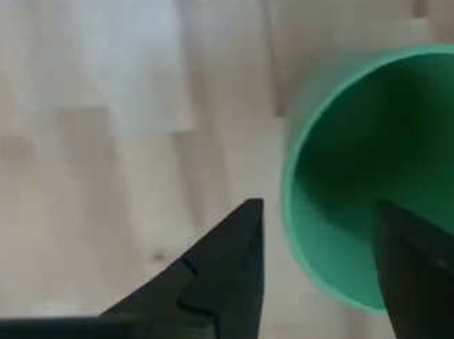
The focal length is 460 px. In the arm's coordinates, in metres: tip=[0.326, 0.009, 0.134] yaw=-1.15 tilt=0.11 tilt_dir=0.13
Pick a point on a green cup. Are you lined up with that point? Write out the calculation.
Green cup: at (426, 175)
Where the gripper would land: (297, 107)
Gap right in the image: about 0.057 m
Gap up in the image: about -0.022 m
Image right, in the arm's axes = (cos(yaw), sin(yaw)) = (cos(-1.15), sin(-1.15)) = (0.408, -0.913)
Image up, in the arm's axes = (-sin(yaw), cos(yaw)) = (0.913, 0.408)
Move = gap right * image right + gap up * image up = 0.057 * (0.408, -0.913) + (-0.022) * (0.913, 0.408) = (0.003, -0.061) m
Goal = tip + move = (0.326, 0.009) + (0.003, -0.061) = (0.329, -0.052) m
Length of the move = sqrt(0.003^2 + (-0.061)^2) = 0.061 m
Lined up (within 0.02 m)? 0.061 >= 0.02, so no
